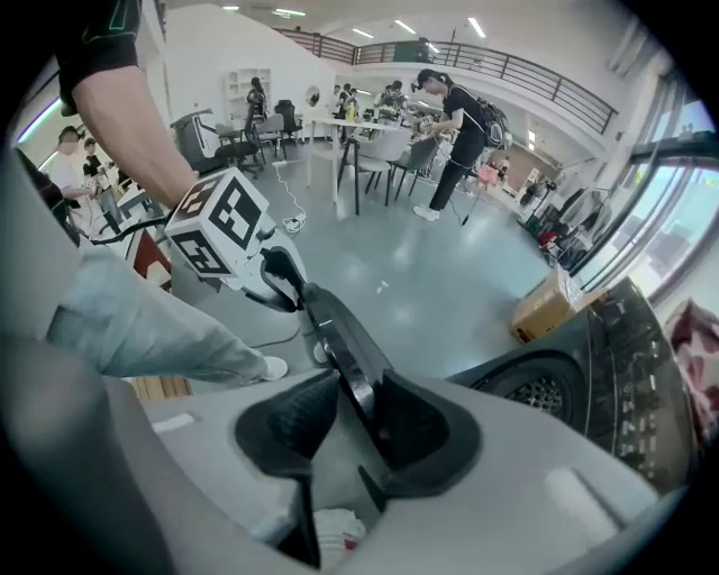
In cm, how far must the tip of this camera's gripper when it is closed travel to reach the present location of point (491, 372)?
58.9

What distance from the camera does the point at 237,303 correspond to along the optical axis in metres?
0.856

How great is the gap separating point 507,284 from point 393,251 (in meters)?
1.184

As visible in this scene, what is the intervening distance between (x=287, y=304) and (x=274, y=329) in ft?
2.263

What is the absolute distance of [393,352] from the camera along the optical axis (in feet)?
2.735

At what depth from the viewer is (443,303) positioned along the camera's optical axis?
42.38 inches

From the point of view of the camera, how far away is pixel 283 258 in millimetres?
243

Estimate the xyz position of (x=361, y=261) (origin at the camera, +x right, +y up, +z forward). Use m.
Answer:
(0.008, 0.193, 1.191)

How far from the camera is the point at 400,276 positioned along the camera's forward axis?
3.797 ft

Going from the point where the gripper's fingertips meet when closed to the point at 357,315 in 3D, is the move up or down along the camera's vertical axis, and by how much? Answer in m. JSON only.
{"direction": "down", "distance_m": 0.095}

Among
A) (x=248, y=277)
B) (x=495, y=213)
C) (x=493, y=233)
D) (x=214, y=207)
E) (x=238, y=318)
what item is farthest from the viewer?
(x=495, y=213)

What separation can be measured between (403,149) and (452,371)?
1673mm

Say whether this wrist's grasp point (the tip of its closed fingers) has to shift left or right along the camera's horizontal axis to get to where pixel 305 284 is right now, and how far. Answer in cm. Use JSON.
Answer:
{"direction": "left", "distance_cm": 8.2}

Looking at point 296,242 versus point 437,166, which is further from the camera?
point 437,166

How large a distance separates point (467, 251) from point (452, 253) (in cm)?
25.4

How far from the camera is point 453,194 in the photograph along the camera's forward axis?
8.447 feet

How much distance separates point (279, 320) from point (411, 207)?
1859 mm

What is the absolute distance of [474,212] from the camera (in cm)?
227.1

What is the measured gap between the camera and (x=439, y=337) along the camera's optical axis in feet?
3.021

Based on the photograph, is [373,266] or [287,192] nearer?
[373,266]

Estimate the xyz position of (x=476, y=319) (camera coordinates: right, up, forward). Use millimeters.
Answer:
(812, -217, 1038)

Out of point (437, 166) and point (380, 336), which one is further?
point (437, 166)

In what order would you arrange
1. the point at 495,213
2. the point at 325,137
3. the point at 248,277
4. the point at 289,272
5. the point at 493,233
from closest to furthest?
1. the point at 248,277
2. the point at 289,272
3. the point at 493,233
4. the point at 495,213
5. the point at 325,137

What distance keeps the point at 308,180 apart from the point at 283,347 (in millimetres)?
1828

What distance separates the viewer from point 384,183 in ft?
7.265

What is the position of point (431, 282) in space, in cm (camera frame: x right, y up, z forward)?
(52.1, 4.3, 117.6)

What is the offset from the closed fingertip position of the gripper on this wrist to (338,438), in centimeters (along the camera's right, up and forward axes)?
(-8.3, -58.4, 47.3)
